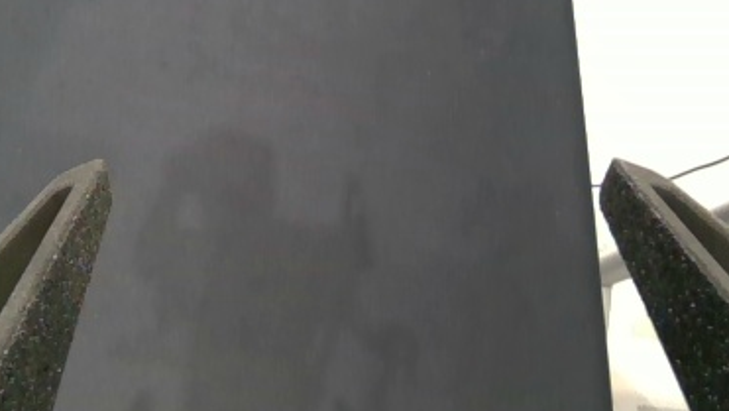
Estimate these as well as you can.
The camera sees the surface at column 694, row 311 at a depth of 9.9 centimeters.
The surface at column 395, row 333 is at a depth of 36.0 centimeters.
In this image, the depth of the surface at column 331, row 337 is roughly 34.9 centimeters.
The surface at column 138, row 358 has a depth from the camera of 31.6 centimeters.
The z-distance from the camera to the surface at column 403, row 109 is 41.4 centimeters.
From the viewpoint of this photo, the surface at column 325, row 223 is 37.1 centimeters away.
distance from the surface at column 325, row 223 to the surface at column 395, row 333 is roughly 7.4 centimeters
Taking depth into account, the surface at column 317, row 325 and the surface at column 331, row 337 are 1.0 centimeters apart.
